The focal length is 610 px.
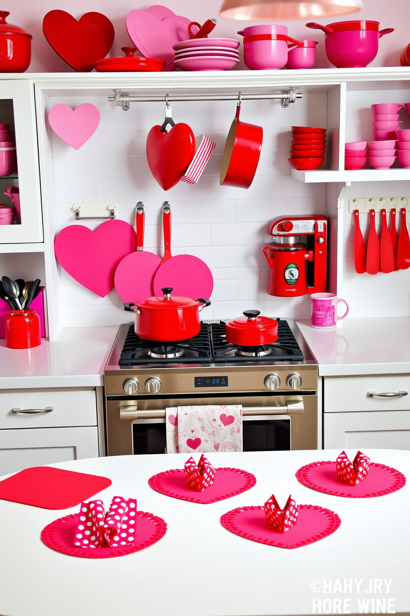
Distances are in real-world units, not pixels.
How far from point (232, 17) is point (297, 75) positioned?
1296 mm

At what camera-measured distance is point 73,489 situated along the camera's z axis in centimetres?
143

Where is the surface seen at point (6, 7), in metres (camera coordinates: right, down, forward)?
(-0.85, -1.28, 2.61)

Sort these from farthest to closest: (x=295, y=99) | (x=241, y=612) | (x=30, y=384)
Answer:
(x=295, y=99), (x=30, y=384), (x=241, y=612)

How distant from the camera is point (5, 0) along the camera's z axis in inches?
102

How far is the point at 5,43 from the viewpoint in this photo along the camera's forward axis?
7.72 feet

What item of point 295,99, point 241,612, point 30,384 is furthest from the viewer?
point 295,99

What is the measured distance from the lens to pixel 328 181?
8.10ft

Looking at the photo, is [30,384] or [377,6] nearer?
[30,384]

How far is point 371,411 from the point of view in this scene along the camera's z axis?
2330mm

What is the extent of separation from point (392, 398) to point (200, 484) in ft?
3.84

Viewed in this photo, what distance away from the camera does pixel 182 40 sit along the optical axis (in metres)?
2.61

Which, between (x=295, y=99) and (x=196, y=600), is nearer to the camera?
(x=196, y=600)

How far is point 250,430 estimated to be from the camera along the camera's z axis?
230 cm

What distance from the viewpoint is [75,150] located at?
2744 mm

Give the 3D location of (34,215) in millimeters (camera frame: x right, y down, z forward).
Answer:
(-696, -375, 2498)

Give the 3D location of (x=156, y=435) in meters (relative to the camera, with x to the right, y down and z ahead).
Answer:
(-0.18, 0.48, 2.30)

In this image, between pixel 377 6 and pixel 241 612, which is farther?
pixel 377 6

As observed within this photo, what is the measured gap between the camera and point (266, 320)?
2.44 metres

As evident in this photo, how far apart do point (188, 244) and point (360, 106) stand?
0.99 m

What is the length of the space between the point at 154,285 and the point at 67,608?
1.92 metres

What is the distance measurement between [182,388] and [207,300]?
1.38ft

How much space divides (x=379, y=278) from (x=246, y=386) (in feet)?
3.36
